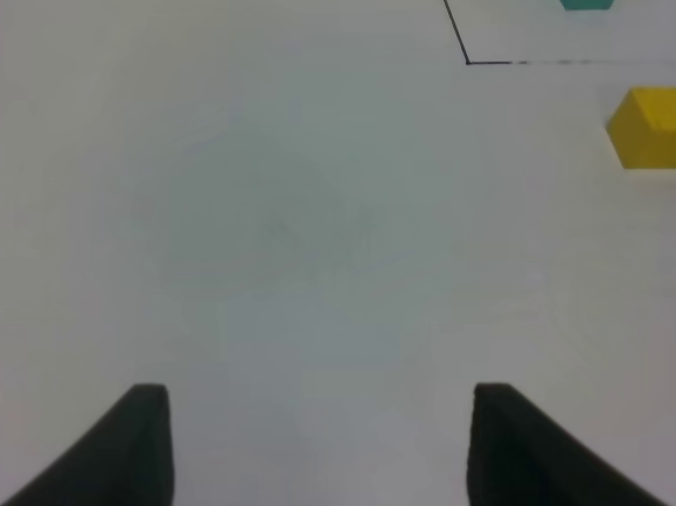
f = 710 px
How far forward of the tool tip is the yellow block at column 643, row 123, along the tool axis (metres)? 0.358 m
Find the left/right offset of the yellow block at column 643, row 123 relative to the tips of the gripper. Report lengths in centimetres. right: 21.9 cm
